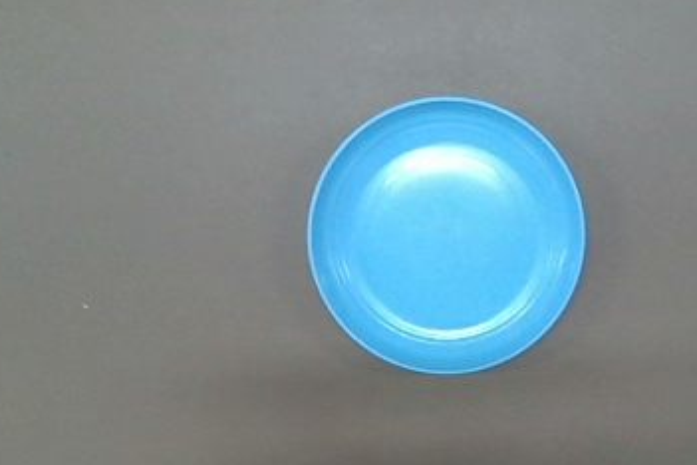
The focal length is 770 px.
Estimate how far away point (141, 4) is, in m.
0.552
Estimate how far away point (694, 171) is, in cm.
56.0
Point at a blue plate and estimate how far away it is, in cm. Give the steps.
Pixel: (447, 235)
Edges: (308, 236), (584, 236)
Span in pixels = 584 - 308 = 276 px
Actual span ~ 19.6 cm
Depth = focal length * actual span / span in pixels = 770 * 19.6 / 276 = 54.7 cm
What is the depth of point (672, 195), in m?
0.563
